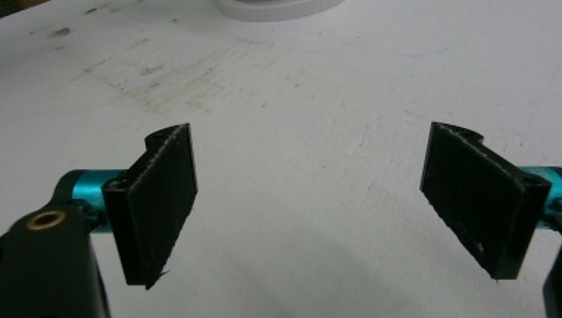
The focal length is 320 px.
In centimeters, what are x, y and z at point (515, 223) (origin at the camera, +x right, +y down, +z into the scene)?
(5.2, 1.4, 7.0)

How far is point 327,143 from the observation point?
0.20 m

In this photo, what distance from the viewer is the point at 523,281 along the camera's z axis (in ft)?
0.41

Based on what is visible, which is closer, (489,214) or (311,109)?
(489,214)

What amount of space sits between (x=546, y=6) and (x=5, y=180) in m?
0.45

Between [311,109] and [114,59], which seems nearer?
[311,109]

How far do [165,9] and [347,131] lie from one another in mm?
336

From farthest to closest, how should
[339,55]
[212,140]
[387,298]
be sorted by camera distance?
[339,55]
[212,140]
[387,298]

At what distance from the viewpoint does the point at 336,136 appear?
0.658ft

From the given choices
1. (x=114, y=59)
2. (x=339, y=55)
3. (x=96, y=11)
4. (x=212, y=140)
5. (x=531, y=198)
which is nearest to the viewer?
(x=531, y=198)

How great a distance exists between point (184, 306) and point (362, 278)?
0.257 feet

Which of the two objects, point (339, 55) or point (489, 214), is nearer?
point (489, 214)

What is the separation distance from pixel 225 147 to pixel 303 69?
0.10 metres

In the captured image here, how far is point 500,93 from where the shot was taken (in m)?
0.21

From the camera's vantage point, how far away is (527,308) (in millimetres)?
119

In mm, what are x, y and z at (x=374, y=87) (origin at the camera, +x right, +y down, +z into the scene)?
(67, -51, 230)

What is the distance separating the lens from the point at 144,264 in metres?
0.08

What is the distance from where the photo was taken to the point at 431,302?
126 mm

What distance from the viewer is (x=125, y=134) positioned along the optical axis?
234 mm

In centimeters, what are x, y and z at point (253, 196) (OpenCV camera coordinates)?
(-1.5, 2.1, 17.6)

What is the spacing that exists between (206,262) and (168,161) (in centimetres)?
7.8

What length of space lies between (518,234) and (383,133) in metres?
0.13

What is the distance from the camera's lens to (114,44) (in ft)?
1.17
